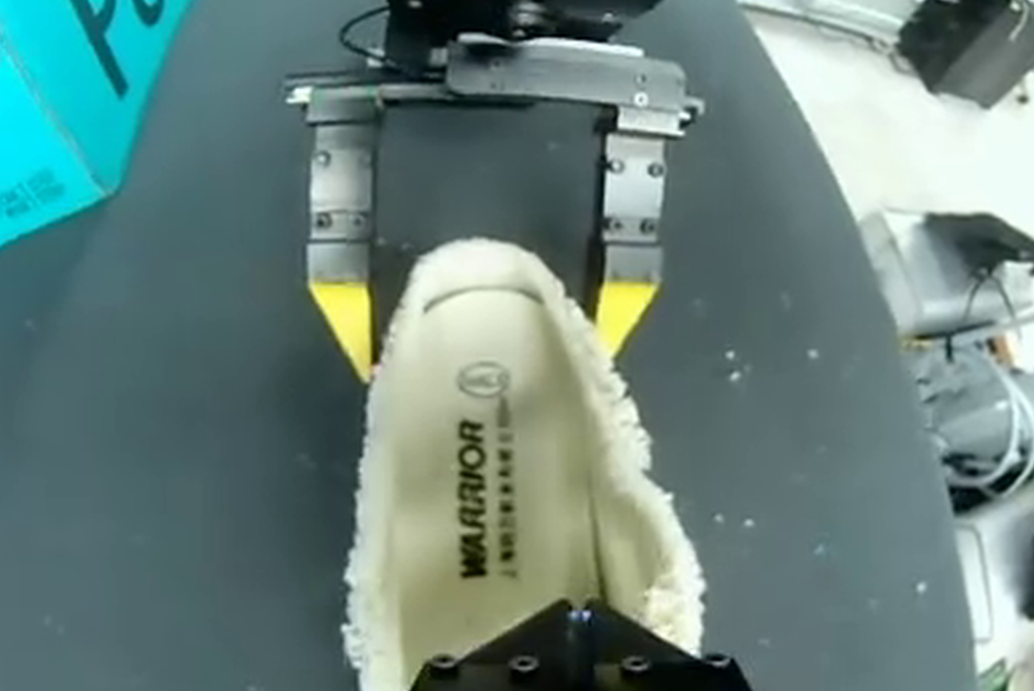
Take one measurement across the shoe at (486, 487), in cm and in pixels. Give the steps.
Real span ≈ 9.1 cm
Edges: (353, 542), (640, 426)
Apparent span = √((640 − 353)² + (542 − 426)²) = 310 px
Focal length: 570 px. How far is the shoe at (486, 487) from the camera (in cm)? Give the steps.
Distance = focal length × real span / apparent span = 570 × 9.1 / 310 = 16.7 cm
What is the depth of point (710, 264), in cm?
25.3
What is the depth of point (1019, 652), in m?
1.050
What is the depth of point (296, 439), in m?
0.198
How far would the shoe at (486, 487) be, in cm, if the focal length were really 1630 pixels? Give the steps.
Distance = focal length × real span / apparent span = 1630 × 9.1 / 310 = 47.8 cm
